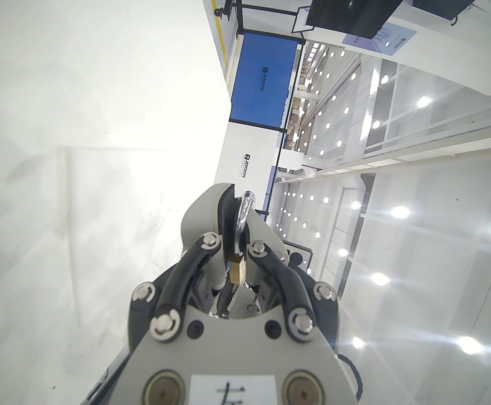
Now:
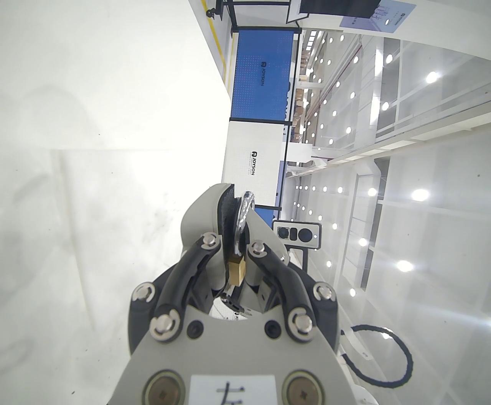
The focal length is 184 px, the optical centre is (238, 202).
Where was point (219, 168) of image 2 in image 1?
[213, 169]
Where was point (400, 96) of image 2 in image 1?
[391, 116]
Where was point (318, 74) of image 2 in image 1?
[316, 86]
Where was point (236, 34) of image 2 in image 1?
[241, 36]
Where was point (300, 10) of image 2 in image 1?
[307, 22]
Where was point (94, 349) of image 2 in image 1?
[77, 345]
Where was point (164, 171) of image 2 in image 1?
[162, 171]
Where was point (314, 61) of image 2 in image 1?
[313, 72]
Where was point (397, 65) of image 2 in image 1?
[391, 86]
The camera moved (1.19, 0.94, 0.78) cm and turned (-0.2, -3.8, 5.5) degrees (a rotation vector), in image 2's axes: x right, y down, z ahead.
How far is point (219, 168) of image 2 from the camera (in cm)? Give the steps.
Same point in image 1: (213, 169)
Lens distortion: small
Corrected for the turn = (213, 169) rotated by (0.2, 3.8, -5.5) degrees = (222, 171)
Parallax in x = 222 - 219 = 3 px, too small to triangulate
Estimated depth ≈ 65.5 cm
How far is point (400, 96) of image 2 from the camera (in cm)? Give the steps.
Same point in image 1: (391, 116)
Lens distortion: too large to triangulate
Estimated depth ≈ 486.8 cm
